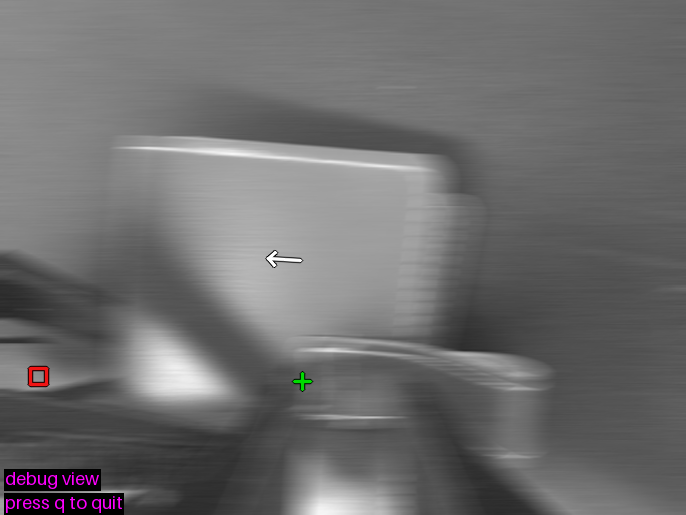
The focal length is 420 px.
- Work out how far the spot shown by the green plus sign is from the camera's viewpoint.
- 9.2 cm.
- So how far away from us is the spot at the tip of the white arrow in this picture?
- The depth is 9.1 cm.
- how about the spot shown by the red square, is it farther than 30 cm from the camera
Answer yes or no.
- No.
